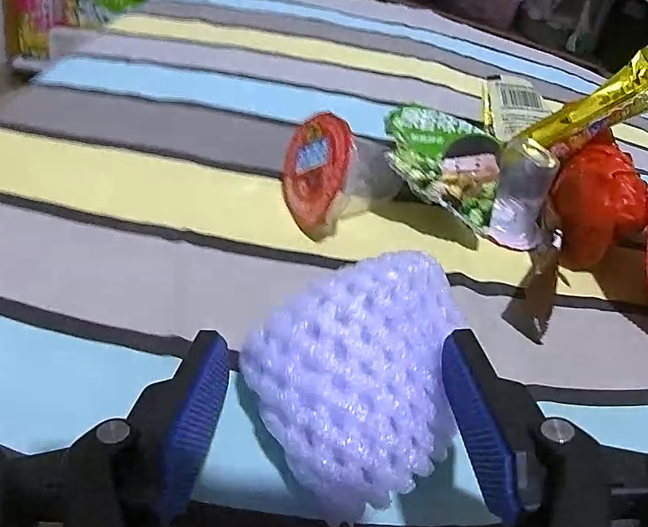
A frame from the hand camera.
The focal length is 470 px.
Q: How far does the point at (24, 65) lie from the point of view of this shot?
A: 111 cm
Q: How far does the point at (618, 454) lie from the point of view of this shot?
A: 7 cm
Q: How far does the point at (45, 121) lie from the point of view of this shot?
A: 21 cm
